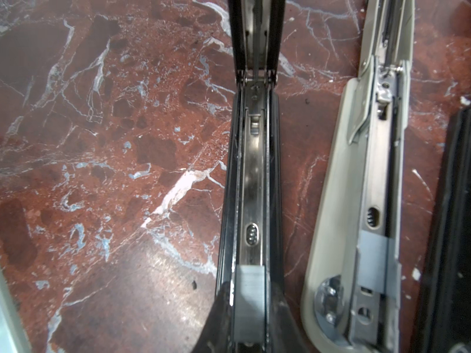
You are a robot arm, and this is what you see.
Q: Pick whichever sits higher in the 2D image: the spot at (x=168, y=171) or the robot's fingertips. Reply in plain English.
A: In the 2D image, the spot at (x=168, y=171) appears higher than the robot's fingertips.
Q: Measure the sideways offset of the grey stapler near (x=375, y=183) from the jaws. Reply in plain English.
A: Taken left-right from the claw, the grey stapler near (x=375, y=183) is located 62 millimeters to the right.
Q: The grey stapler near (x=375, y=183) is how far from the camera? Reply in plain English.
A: The camera's distance to the grey stapler near (x=375, y=183) comes out to 94 millimeters.
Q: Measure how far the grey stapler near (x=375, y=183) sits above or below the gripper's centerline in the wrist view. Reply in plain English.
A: According to the wrist camera, the grey stapler near (x=375, y=183) sits relative to the claw's center line at 43 millimeters up.
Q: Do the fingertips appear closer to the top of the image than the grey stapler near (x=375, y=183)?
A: No.
